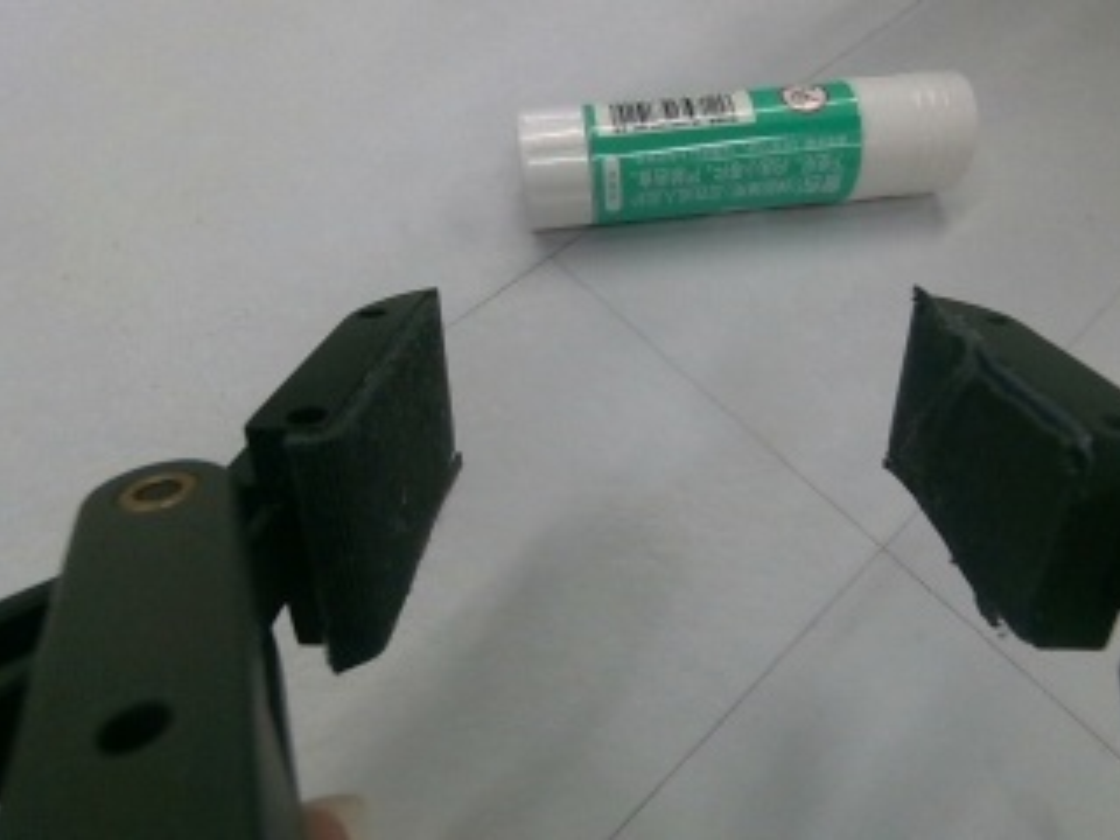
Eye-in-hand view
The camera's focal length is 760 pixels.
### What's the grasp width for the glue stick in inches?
Best guess: 0.9 in.

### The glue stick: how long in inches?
My estimate is 3.7 in.

